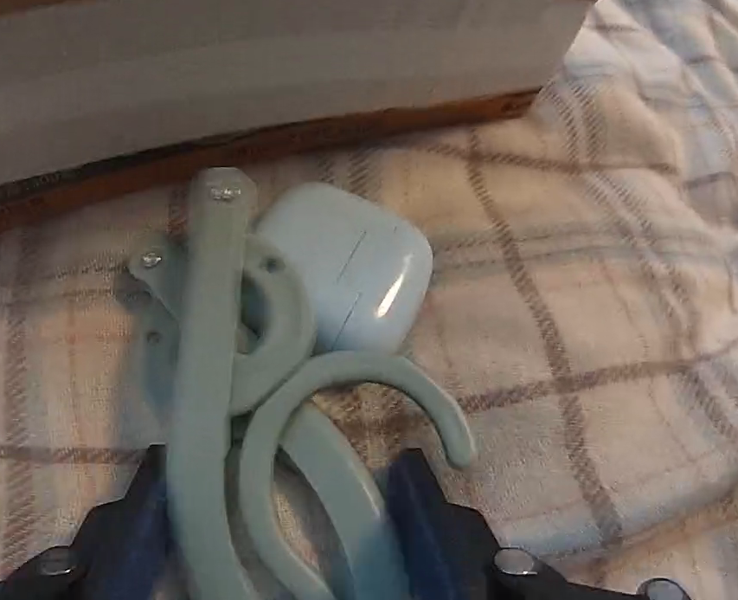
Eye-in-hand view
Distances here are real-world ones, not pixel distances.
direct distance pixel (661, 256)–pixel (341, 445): 13 cm.
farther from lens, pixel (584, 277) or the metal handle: Not in view.
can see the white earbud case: Y.
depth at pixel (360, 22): 11 cm.
